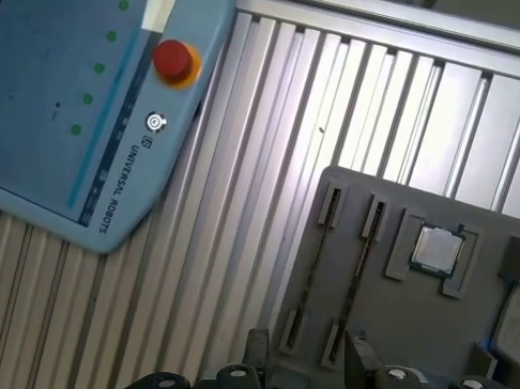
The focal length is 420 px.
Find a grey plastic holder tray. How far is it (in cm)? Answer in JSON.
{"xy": [423, 314], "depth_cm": 34.7}
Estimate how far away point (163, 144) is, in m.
0.34
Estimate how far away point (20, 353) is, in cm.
40.2
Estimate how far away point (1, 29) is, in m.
0.35
